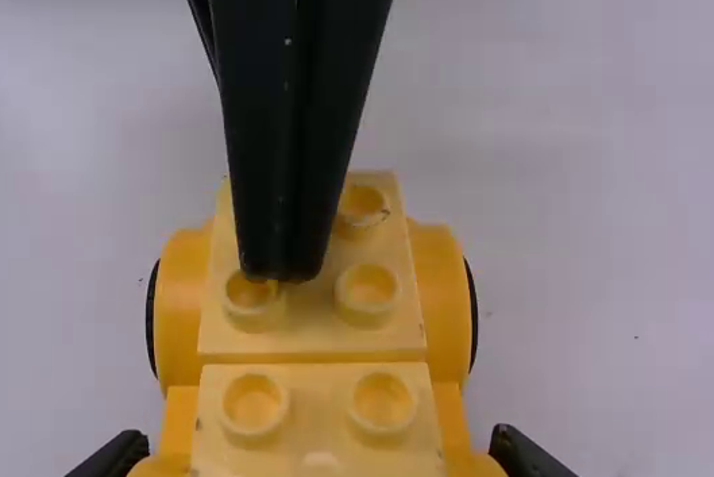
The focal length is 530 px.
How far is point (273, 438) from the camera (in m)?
0.067
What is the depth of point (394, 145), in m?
0.167
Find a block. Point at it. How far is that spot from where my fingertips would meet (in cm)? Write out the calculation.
Where the fingertips would meet: at (315, 458), depth: about 9.5 cm
Block: at (320, 473), depth: about 6.5 cm
Forward = object depth - fingertip depth = 6.5 - 9.5 = -3.0 cm
Right of the fingertips: about 0.0 cm
Down from the fingertips: about -0.9 cm
Total distance = sqrt(forward^2 + right^2 + down^2) = sqrt((-3.0)^2 + 0.0^2 + (-0.9)^2) = 3.1 cm
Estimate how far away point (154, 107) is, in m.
0.180
